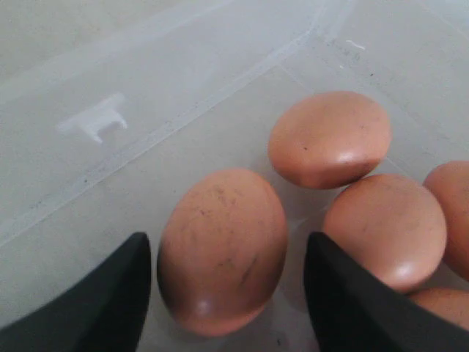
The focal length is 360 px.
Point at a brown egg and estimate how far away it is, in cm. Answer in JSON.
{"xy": [223, 246], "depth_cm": 10.2}
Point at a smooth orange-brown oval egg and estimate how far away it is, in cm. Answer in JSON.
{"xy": [448, 303], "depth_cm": 11.7}
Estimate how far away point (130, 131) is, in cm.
18.0
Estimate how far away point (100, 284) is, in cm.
8.3
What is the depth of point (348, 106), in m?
0.149
